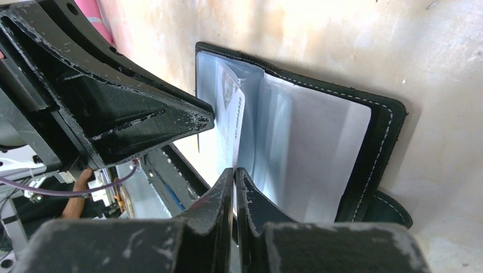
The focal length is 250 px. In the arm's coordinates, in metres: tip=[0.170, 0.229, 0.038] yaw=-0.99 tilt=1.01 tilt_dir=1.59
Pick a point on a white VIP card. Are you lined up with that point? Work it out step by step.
White VIP card: pixel (232, 122)
Where the gripper would land if lowered vertically: (261, 162)
Gap right in the picture ≈ -0.013 m
Gap up in the picture ≈ 0.026 m
Picture right, in the arm's axes = (cos(yaw), sin(yaw)) = (cos(-0.99), sin(-0.99)) = (0.549, -0.836)
Picture up, in the arm's axes = (-sin(yaw), cos(yaw)) = (0.836, 0.549)
Move = gap right × picture right + gap up × picture up = -0.013 × (0.549, -0.836) + 0.026 × (0.836, 0.549) = (0.015, 0.025) m
Goal = tip + move = (0.170, 0.229) + (0.015, 0.025) = (0.185, 0.254) m
Length of the move = √(0.015² + 0.025²) = 0.029 m
Lined up (within 0.02 m)? 0.029 ≥ 0.02, so no
